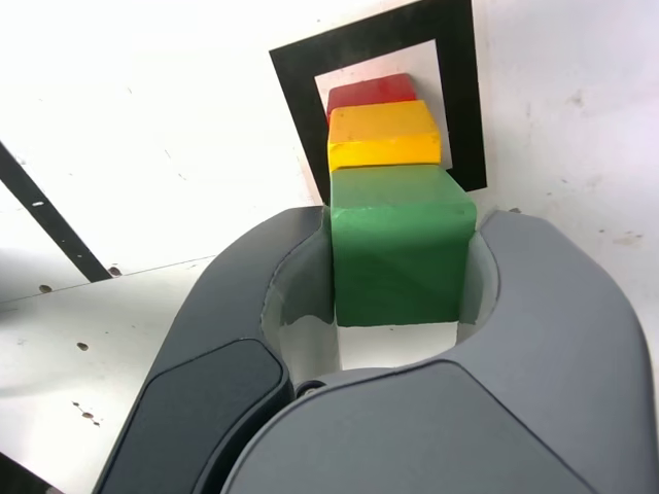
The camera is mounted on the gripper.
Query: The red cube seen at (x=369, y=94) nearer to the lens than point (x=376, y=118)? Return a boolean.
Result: false
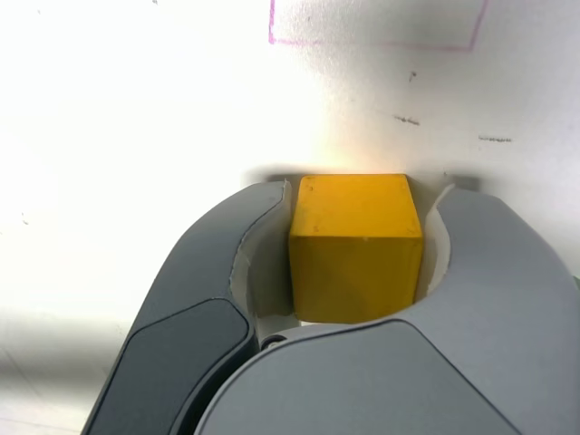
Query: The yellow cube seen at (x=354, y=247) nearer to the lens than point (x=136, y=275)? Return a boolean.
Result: true
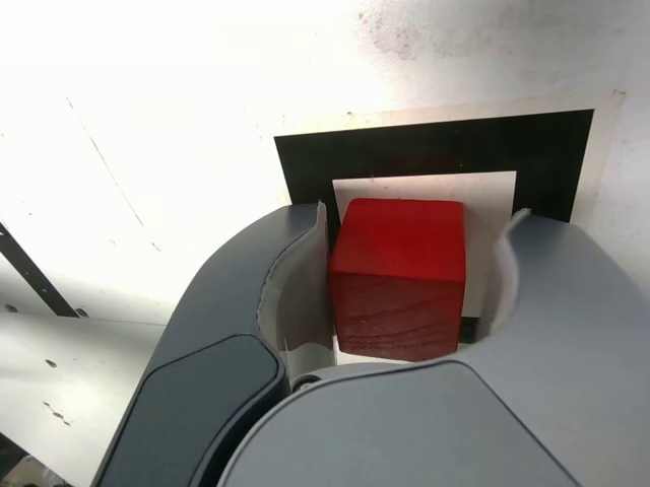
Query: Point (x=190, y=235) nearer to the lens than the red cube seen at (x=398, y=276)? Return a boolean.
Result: false
